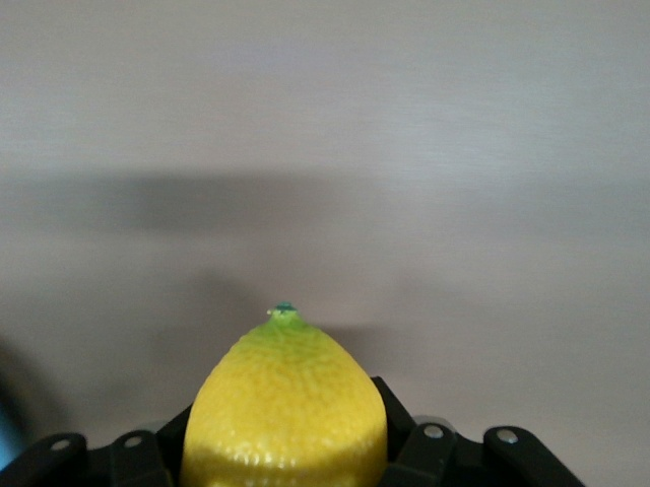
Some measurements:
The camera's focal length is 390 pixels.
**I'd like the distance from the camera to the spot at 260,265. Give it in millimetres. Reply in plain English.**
The camera sees the spot at 260,265 at a depth of 206 mm.

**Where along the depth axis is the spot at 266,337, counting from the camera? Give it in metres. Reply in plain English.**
In this image, the depth of the spot at 266,337 is roughly 0.120 m.

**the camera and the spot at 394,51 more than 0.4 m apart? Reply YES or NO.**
NO

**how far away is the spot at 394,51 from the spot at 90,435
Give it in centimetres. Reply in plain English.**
The spot at 90,435 and the spot at 394,51 sit about 26.8 cm from each other.

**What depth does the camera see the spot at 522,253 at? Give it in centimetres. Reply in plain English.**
Looking through the camera, the spot at 522,253 is about 20.4 cm away.

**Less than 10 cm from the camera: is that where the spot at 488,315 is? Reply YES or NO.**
NO

